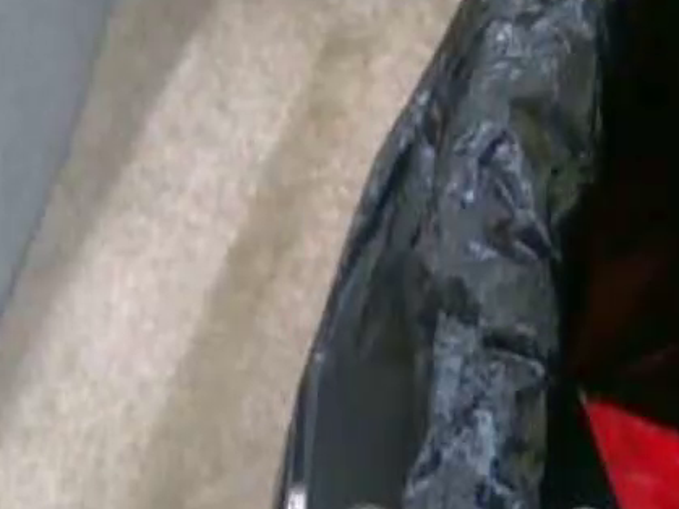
* **distance camera to the liner at [488, 279]:** 0.11 m.
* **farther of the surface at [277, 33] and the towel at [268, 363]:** Not in frame.
